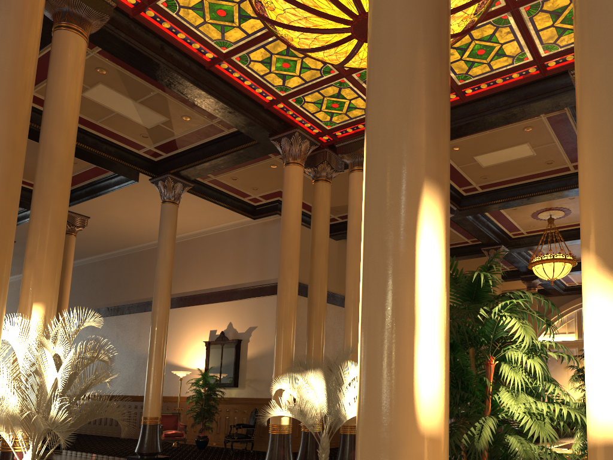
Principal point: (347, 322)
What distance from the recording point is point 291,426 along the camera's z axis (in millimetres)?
8459

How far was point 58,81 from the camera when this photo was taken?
5.67 m

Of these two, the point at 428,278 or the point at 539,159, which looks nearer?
the point at 428,278

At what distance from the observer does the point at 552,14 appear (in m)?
6.56

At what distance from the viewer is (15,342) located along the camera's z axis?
16.3 feet

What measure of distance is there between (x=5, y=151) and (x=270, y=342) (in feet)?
30.9

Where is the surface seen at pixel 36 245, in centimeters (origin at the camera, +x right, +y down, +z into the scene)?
(-323, -80, 540)

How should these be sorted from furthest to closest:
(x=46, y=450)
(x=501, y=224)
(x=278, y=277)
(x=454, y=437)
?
(x=501, y=224) > (x=46, y=450) > (x=278, y=277) > (x=454, y=437)

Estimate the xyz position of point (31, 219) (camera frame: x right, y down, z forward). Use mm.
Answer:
(-3332, -1083, 5461)

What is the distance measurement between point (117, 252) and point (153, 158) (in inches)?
334

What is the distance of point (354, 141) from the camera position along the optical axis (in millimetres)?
9147

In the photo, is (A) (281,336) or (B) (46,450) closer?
(A) (281,336)

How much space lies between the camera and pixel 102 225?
15.5 meters

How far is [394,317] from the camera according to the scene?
6.17 ft

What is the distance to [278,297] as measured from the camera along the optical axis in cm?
872

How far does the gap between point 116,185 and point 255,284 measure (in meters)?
4.20

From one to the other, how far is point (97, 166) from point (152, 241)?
21.8ft

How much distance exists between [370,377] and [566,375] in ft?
72.8

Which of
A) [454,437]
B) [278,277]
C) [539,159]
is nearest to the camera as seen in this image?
[454,437]

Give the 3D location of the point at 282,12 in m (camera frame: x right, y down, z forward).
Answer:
(-0.82, -3.64, 6.11)

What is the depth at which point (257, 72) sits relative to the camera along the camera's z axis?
7.83m

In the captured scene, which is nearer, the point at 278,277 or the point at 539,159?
the point at 278,277

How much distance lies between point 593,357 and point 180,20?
7.25 m
